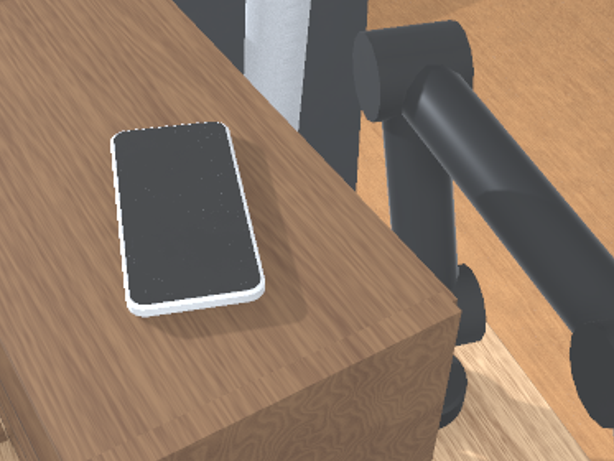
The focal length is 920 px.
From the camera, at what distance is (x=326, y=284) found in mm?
478

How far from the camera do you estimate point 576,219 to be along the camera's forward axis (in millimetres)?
730

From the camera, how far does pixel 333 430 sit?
18.48 inches

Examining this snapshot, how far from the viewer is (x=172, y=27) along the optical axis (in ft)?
2.14

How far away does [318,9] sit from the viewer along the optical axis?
3.852 ft

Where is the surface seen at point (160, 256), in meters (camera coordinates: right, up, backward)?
(-0.075, -0.013, -0.480)

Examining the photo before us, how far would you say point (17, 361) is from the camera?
0.44m

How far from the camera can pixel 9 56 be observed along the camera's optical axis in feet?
2.04

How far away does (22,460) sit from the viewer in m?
0.94

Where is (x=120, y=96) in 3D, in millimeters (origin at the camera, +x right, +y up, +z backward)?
(-117, 84, -593)

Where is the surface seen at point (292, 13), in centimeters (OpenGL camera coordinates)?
(-1.0, 15.2, -65.7)

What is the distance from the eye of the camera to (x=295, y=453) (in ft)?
1.52
